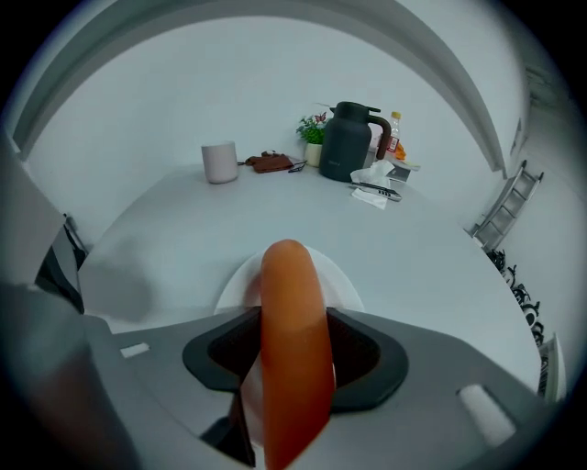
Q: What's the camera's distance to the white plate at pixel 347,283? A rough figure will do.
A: 0.13 m.
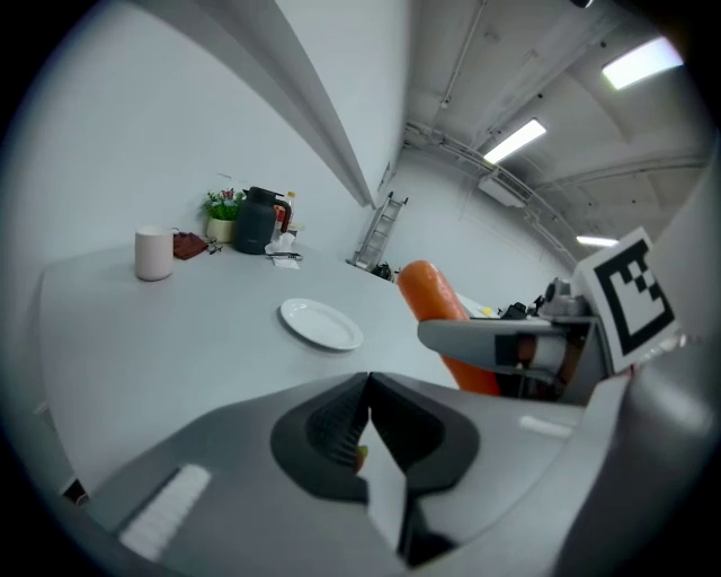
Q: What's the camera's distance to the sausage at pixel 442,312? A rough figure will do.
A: 0.13 m.
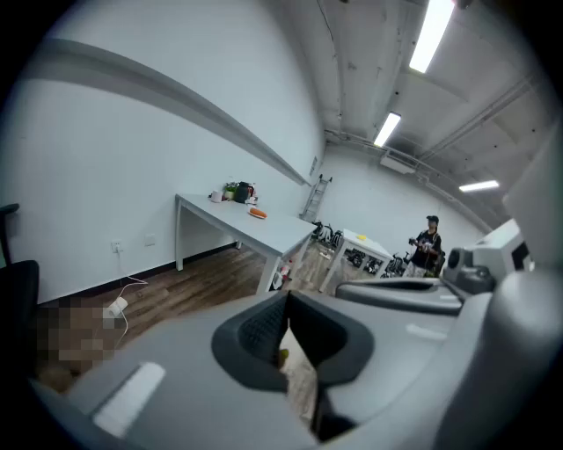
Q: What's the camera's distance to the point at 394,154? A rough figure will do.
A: 2.60 m.
